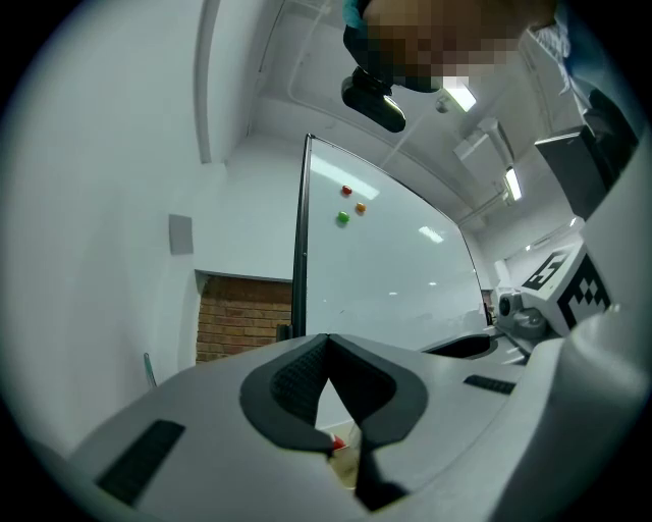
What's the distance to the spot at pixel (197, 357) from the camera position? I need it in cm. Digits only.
66.0
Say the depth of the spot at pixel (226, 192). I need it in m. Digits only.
0.984
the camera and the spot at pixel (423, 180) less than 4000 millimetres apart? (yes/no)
Yes.
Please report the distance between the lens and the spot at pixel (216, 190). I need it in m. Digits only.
0.860
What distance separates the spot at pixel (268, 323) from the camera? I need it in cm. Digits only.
91.9
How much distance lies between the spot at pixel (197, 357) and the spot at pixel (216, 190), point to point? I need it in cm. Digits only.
107.5
